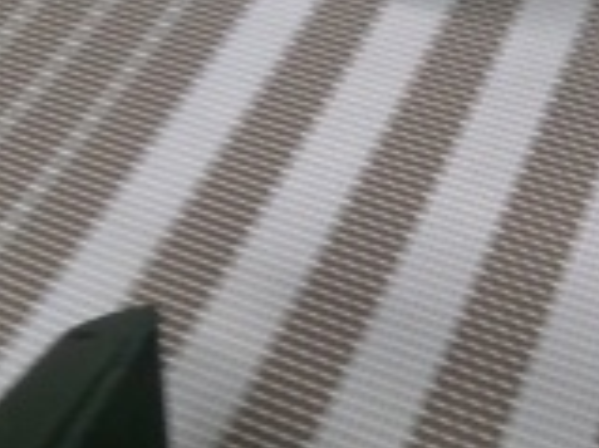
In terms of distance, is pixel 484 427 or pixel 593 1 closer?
pixel 484 427

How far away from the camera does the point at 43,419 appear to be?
6.8cm

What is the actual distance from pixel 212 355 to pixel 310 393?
0.015m

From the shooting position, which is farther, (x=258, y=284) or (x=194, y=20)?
(x=194, y=20)

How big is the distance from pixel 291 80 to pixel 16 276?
0.179ft

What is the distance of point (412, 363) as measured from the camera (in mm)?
111

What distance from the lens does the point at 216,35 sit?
0.150m

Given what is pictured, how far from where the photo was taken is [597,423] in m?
0.103

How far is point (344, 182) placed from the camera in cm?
12.9

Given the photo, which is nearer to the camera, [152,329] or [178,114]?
[152,329]

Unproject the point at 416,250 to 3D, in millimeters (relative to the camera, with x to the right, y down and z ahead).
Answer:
(18, 4, 121)

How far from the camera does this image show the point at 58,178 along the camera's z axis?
5.32 inches

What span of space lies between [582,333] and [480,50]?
55mm

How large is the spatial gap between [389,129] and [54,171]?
54 mm

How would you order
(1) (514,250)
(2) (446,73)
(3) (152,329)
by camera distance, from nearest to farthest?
(3) (152,329)
(1) (514,250)
(2) (446,73)

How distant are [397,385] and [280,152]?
44 millimetres

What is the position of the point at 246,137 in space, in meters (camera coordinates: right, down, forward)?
(-0.008, -0.014, 0.136)

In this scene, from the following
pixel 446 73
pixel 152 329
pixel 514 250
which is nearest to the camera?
pixel 152 329

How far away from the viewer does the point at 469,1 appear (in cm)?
14.9

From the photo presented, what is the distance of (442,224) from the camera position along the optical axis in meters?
0.123

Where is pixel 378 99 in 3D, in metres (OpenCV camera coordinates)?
(0.013, -0.020, 0.138)

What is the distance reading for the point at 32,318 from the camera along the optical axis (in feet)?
0.397

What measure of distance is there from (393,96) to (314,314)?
0.043 m
